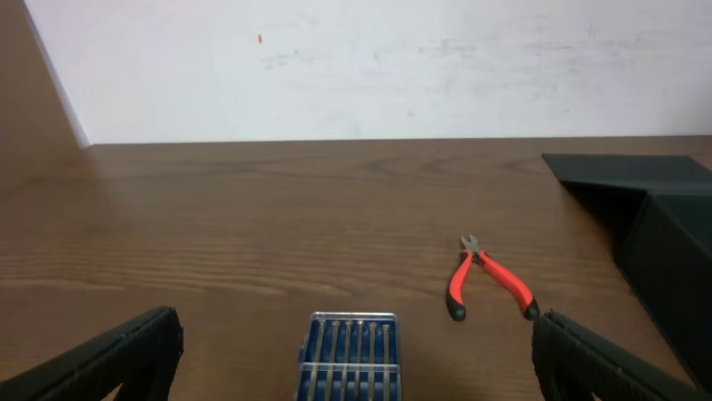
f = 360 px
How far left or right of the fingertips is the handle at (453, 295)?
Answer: 0.079 m to the right
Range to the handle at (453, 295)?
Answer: 0.302 m
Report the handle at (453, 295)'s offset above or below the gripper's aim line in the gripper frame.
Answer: 0.132 m down
